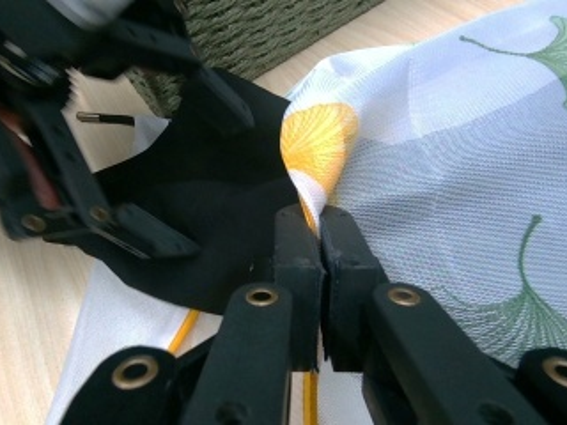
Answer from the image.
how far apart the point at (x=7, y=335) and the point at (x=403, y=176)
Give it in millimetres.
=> 238 millimetres
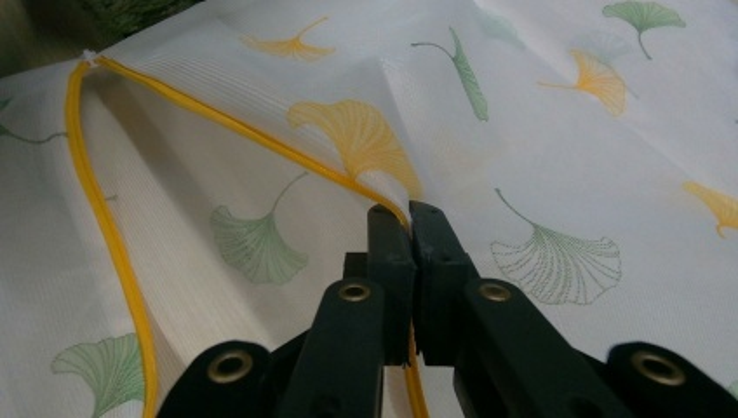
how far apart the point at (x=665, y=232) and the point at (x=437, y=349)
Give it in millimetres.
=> 200 millimetres
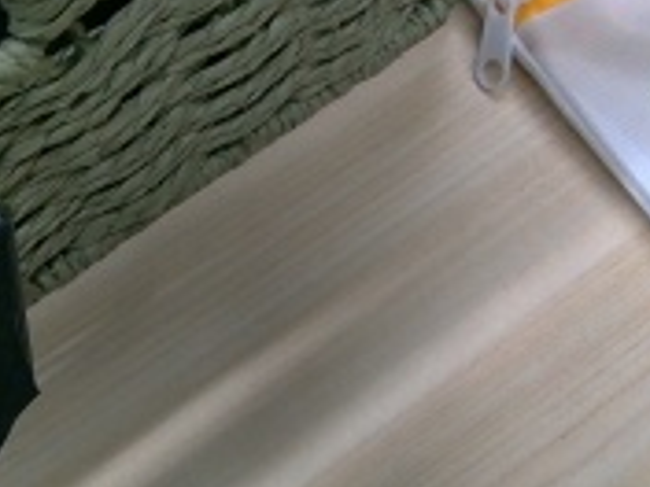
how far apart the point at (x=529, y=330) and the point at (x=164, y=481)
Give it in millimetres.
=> 80 millimetres
